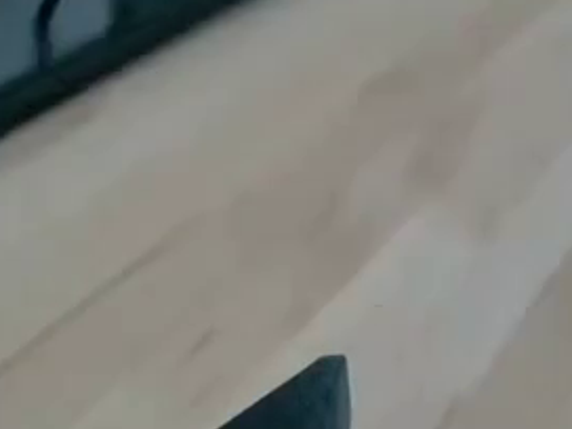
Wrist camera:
Need depth of the spot at pixel (404, 226) from the camera. Answer in centimetres. Around 40 centimetres
Which is the closer of the two, the spot at pixel (310, 377) or the spot at pixel (495, 318)? The spot at pixel (310, 377)
Does the spot at pixel (364, 101) sit beyond the 20 centimetres mark from the camera? Yes or no? Yes
Can you tell how far the spot at pixel (472, 360) is from the camera, in centimetres? Around 35 centimetres
Along the viewing direction, how far away is the spot at pixel (251, 36), in centimetres? Around 49 centimetres
How far off is the spot at pixel (112, 337) from whoever took this picture, in centimetres? Around 35 centimetres
